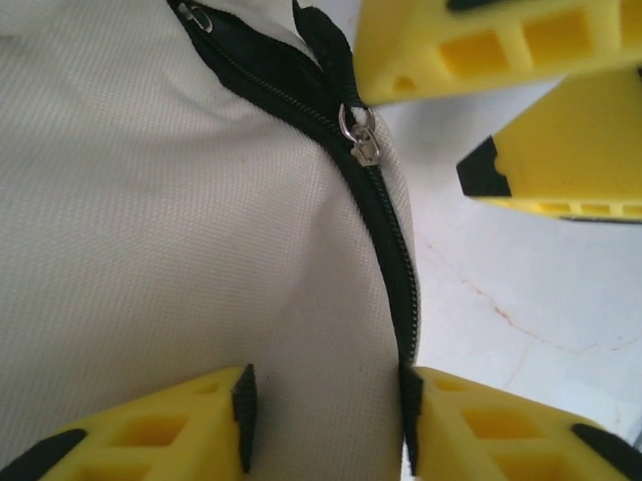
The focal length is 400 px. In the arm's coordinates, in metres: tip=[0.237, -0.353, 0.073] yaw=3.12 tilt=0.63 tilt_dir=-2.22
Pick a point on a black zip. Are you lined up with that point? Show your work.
Black zip: at (387, 230)
Where the gripper would land if lowered vertically: (328, 386)
Gap right in the picture ≈ 0.016 m
Gap up in the picture ≈ 0.037 m
Picture right, in the arm's axes = (cos(yaw), sin(yaw)) = (cos(3.12), sin(3.12)) = (-1.000, 0.022)
Picture up, in the arm's axes = (-sin(yaw), cos(yaw)) = (-0.022, -1.000)
Move = gap right * picture right + gap up * picture up = 0.016 * (-1.000, 0.022) + 0.037 * (-0.022, -1.000) = (-0.017, -0.037) m
New position = tip + move = (0.237, -0.353) + (-0.017, -0.037) = (0.220, -0.390) m
Length of the move = sqrt((-0.017)^2 + (-0.037)^2) = 0.041 m
Lined up (within 0.02 m)? 0.041 >= 0.02, so no
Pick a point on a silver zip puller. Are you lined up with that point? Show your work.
Silver zip puller: at (358, 135)
Where the gripper would land if lowered vertically: (328, 386)
Gap right in the picture ≈ 0.012 m
Gap up in the picture ≈ 0.062 m
Picture right, in the arm's axes = (cos(yaw), sin(yaw)) = (cos(3.12), sin(3.12)) = (-1.000, 0.022)
Picture up, in the arm's axes = (-sin(yaw), cos(yaw)) = (-0.022, -1.000)
Move = gap right * picture right + gap up * picture up = 0.012 * (-1.000, 0.022) + 0.062 * (-0.022, -1.000) = (-0.013, -0.062) m
New position = tip + move = (0.237, -0.353) + (-0.013, -0.062) = (0.224, -0.415) m
Length of the move = sqrt((-0.013)^2 + (-0.062)^2) = 0.063 m
Lined up (within 0.02 m)? 0.063 >= 0.02, so no
